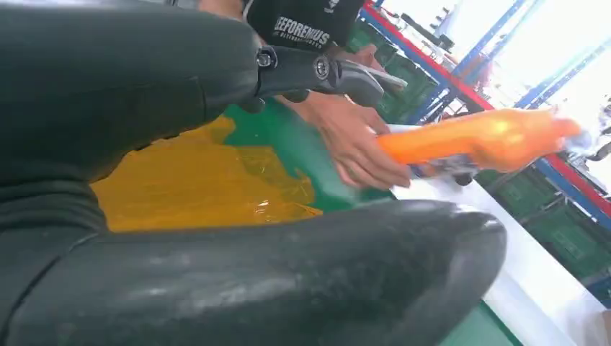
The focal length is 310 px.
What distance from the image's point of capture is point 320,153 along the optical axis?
1.889ft

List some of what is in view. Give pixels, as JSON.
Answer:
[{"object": "yellow sheet", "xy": [188, 180]}]

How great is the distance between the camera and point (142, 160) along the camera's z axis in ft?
1.101
